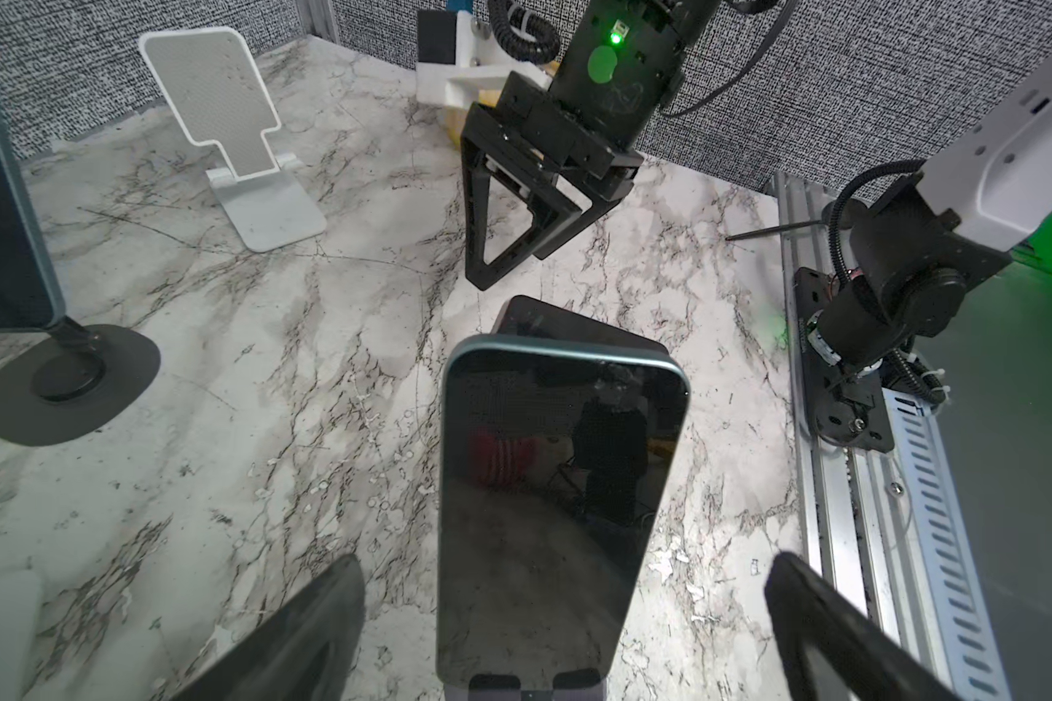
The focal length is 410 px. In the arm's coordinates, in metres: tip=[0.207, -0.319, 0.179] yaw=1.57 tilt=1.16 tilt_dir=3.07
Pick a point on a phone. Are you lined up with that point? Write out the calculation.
Phone: pixel (565, 415)
Spot straight below the gripper: (526, 626)
Error right in the image ≈ 0.001 m
Error up in the image ≈ 0.039 m
Image right, in the arm's axes = (cos(yaw), sin(yaw)) = (cos(1.57), sin(1.57)) = (0.001, 1.000)
Image up, in the arm's axes = (-sin(yaw), cos(yaw)) = (-1.000, 0.001)
Move = error right × image right + error up × image up = 0.001 × (0.001, 1.000) + 0.039 × (-1.000, 0.001) = (-0.039, 0.001) m
New position = tip + move = (0.207, -0.319) + (-0.039, 0.001) = (0.168, -0.318) m
Distance to move = √((-0.039)² + 0.001²) = 0.039 m
Lined up (within 0.02 m)? 0.039 ≥ 0.02, so no
